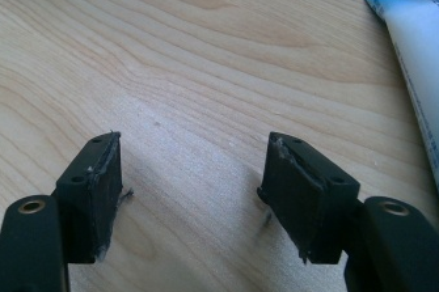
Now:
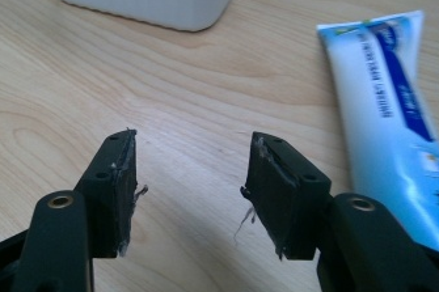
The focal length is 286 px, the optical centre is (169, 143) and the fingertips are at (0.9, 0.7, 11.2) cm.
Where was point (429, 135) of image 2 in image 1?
out of view
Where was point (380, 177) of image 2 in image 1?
out of view
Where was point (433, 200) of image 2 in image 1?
out of view
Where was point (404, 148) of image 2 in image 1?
out of view
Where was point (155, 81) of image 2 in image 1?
[165, 47]
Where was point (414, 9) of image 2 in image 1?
out of view
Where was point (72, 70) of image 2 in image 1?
[58, 29]
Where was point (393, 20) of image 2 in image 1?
out of view
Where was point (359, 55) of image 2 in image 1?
[437, 18]
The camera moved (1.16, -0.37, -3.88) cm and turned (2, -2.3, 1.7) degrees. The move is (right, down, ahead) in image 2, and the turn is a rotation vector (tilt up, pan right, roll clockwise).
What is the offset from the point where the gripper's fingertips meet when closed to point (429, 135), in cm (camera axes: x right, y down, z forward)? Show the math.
Match in image 1: out of view, so can't triangulate
Depth ≈ 11.7 cm
Right of the camera = (x − centre x) × depth / focal length = (429 − 169) × 11.7 / 286 = 10.6 cm
Down from the camera = (y − centre y) × depth / focal length = (135 − 143) × 11.7 / 286 = -0.3 cm
Offset = (right, down, depth) − fingertips = (10.6, -0.3, 11.7) − (0.9, 0.7, 11.2) = (9.7, -1.0, 0.5) cm
Would closing now pinch that exact spot? no
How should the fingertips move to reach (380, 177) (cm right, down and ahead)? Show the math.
Match in image 1: out of view, so can't triangulate
Depth ≈ 11.9 cm
Right of the camera = (x − centre x) × depth / focal length = (380 − 169) × 11.9 / 286 = 8.8 cm
Down from the camera = (y − centre y) × depth / focal length = (177 − 143) × 11.9 / 286 = 1.4 cm
Offset = (right, down, depth) − fingertips = (8.8, 1.4, 11.9) − (0.9, 0.7, 11.2) = (7.9, 0.7, 0.7) cm
Would closing now pinch that exact spot? no
